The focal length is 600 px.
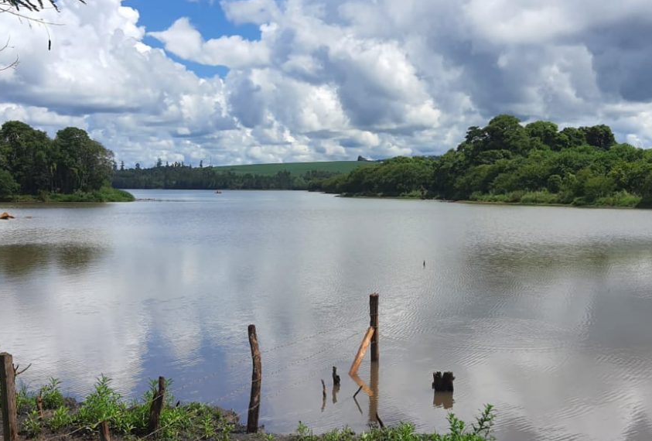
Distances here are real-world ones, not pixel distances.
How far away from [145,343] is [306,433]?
8.34 metres

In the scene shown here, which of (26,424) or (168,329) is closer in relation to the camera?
(26,424)

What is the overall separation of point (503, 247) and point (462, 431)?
1231 inches

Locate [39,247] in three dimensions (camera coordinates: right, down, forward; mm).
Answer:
(-19148, 1829, 40193)

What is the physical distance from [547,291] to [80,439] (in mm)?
20238

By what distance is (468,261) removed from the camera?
110ft

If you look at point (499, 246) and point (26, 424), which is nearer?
point (26, 424)

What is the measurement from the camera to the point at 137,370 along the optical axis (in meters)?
14.5

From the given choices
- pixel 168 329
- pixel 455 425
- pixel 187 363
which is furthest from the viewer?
pixel 168 329

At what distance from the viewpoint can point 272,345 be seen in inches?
665

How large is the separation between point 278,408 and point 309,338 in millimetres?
5454

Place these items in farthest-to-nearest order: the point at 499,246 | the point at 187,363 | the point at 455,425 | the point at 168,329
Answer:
the point at 499,246 → the point at 168,329 → the point at 187,363 → the point at 455,425

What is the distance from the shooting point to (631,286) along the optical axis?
2610 cm

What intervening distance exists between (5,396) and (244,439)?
4.52m

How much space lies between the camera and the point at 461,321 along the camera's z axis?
19908 millimetres

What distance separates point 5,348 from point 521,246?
3280 cm

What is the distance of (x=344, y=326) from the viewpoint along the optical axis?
62.6 ft

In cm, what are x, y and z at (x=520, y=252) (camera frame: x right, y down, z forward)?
(1208, 199, 3742)

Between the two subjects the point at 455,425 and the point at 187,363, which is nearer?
the point at 455,425

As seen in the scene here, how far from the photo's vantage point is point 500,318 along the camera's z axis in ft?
67.0

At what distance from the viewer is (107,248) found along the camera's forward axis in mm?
40547

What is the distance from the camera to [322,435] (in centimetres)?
1016

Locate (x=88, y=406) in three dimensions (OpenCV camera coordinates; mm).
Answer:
(-4088, 3200, 10390)
